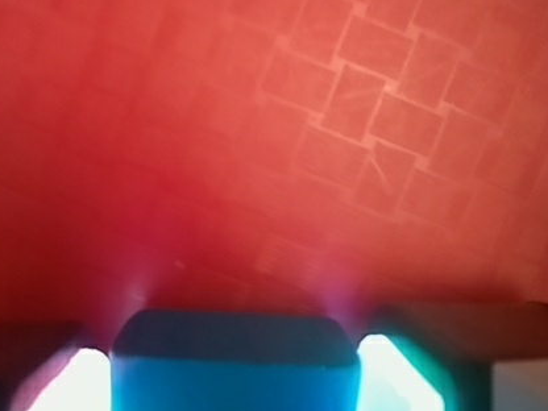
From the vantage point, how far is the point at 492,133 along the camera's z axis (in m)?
0.069

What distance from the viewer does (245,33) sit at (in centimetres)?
6.4

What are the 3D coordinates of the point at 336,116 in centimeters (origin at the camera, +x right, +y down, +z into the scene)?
(0.9, -1.3, 6.6)

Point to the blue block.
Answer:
(232, 410)

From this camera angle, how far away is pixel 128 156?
6.4 cm

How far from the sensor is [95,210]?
6.5 cm

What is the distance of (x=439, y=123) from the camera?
68 mm

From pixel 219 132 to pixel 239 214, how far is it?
1.3 cm

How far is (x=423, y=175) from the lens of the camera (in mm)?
69

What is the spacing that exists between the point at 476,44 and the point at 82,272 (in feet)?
0.230

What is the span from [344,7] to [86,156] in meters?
0.045

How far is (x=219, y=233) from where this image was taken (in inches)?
2.65

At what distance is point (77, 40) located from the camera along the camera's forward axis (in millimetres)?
61

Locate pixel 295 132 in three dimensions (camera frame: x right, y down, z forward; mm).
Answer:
(3, -11, 66)

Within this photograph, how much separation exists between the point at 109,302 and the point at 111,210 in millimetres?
15
